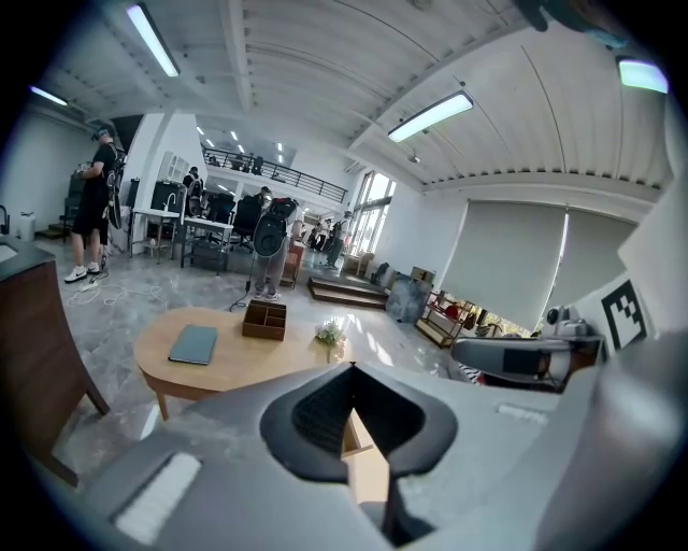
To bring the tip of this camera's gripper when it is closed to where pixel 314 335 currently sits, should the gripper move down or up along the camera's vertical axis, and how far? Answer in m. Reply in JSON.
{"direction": "down", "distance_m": 0.251}

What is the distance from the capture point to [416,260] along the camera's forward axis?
3146mm

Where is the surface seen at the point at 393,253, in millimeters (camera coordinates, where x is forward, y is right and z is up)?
(3715, 1097, 607)

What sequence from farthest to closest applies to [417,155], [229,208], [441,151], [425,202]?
[425,202]
[229,208]
[417,155]
[441,151]

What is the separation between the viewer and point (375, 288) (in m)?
3.465

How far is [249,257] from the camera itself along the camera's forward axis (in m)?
2.580

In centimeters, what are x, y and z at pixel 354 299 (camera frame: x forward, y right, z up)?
(275.4, 11.6, -35.3)

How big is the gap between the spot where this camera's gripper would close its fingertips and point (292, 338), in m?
0.743

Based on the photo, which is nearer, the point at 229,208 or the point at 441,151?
the point at 441,151

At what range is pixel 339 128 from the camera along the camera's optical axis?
213.1cm

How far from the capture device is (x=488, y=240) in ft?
6.672

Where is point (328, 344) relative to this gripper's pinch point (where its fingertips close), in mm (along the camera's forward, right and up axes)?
(690, -106, -286)

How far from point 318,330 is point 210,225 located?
2.463m

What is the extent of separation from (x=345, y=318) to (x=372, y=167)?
2740 mm

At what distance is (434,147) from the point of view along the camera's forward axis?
1875 mm

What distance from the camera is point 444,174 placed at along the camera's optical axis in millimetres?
2439

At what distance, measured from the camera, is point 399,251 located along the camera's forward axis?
11.771 feet

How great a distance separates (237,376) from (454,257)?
124.12 inches

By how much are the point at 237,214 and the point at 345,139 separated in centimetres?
250.6

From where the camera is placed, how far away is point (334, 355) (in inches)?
28.75

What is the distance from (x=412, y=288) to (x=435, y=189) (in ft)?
6.895

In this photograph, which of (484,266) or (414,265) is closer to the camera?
(484,266)

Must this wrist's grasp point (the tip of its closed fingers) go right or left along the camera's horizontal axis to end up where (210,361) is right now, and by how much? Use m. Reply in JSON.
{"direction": "left", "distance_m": 0.498}

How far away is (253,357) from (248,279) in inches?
88.96

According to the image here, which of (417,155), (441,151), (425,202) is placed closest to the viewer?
(441,151)

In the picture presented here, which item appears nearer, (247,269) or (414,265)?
(247,269)

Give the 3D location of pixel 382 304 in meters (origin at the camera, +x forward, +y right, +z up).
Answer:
(3.037, 0.663, -0.476)
